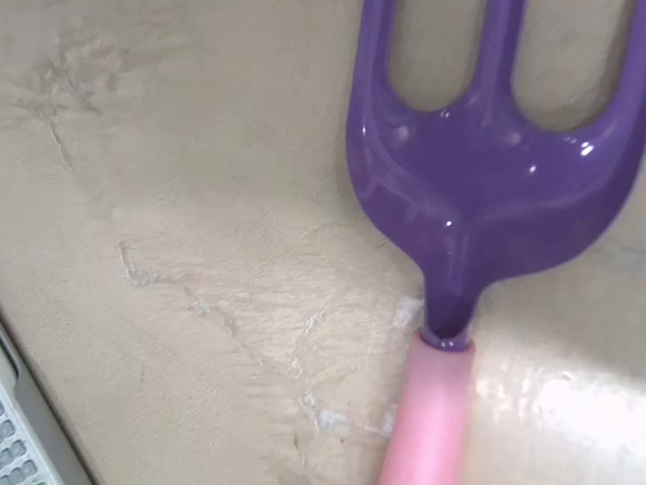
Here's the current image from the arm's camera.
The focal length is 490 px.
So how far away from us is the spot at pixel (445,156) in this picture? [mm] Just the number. 120
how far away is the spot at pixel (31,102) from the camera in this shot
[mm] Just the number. 198
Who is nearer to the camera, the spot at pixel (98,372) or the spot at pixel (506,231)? spot at pixel (506,231)
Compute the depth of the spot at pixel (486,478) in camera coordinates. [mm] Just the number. 141
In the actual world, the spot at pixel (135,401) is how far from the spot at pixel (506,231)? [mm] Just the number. 163
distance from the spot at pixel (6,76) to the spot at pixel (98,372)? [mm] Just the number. 113
